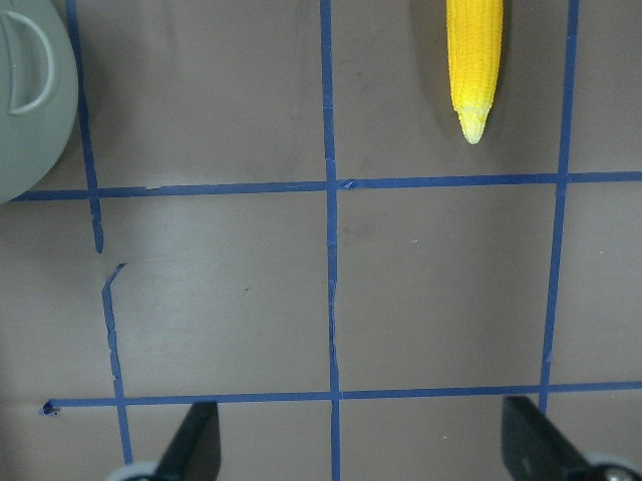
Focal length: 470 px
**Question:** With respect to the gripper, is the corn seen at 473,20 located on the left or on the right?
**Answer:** right

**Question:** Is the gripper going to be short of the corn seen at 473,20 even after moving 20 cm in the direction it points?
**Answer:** Yep.

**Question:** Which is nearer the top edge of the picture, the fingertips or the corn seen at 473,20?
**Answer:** The corn seen at 473,20.

